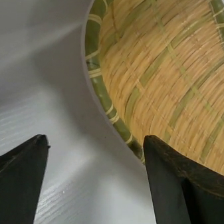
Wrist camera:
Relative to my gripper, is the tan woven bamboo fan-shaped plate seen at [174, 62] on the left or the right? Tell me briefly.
Right, no doubt.

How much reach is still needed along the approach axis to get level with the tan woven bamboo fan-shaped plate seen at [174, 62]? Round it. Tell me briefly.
8 cm or so.

